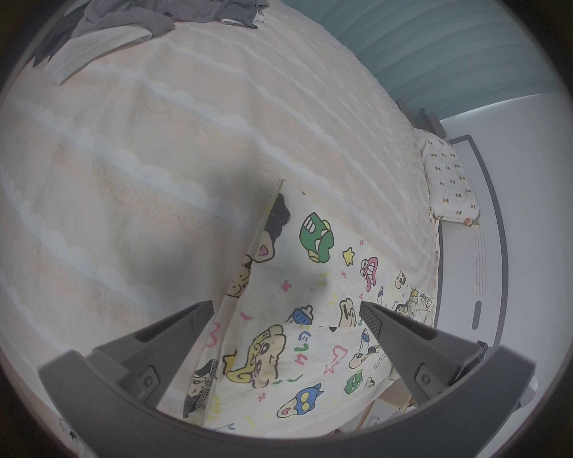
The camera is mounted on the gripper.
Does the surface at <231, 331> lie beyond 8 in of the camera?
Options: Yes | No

No

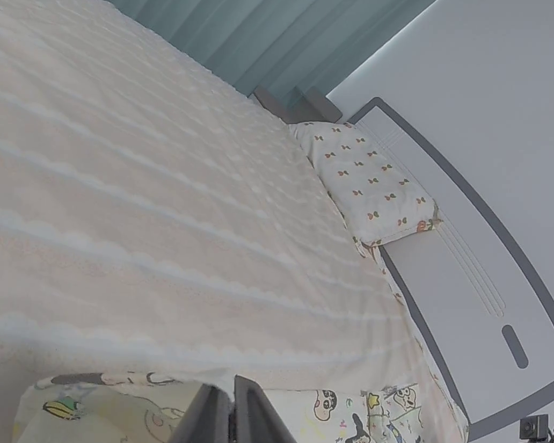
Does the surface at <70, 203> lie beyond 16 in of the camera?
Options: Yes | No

No

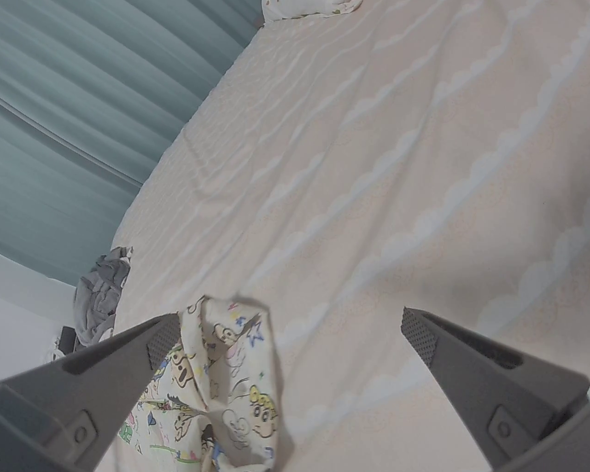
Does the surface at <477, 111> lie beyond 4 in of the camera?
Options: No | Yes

Yes

